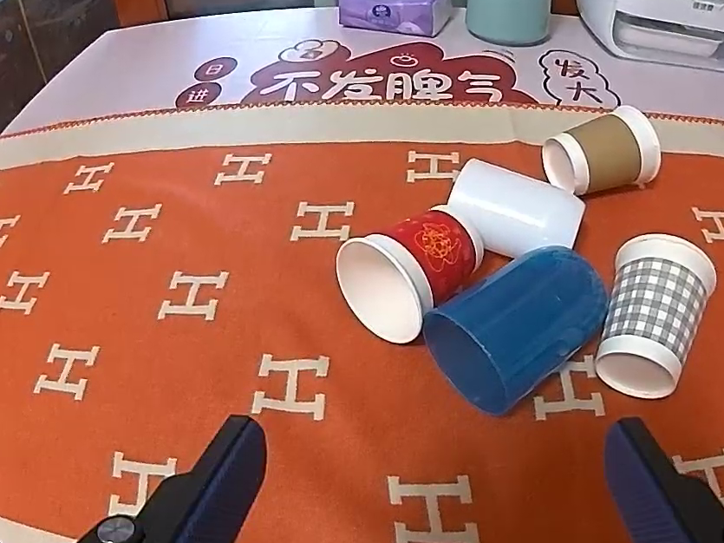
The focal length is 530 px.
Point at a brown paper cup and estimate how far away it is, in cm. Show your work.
Position in the image: (603, 152)
Edges: (586, 121), (616, 189)
Apparent size = √((616 − 586)² + (189 − 121)²) = 74 px
Physical size ≈ 6.4 cm
Depth = focal length × physical size ÷ apparent size = 530 × 6.4 ÷ 74 = 45.8 cm
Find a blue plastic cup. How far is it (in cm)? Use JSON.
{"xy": [516, 328], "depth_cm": 30.2}
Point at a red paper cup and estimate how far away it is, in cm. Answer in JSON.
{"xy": [408, 284], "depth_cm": 31.0}
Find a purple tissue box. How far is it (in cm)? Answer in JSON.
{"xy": [394, 4], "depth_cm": 65.3}
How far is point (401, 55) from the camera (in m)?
0.640
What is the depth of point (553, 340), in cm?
31.3
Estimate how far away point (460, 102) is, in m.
0.564
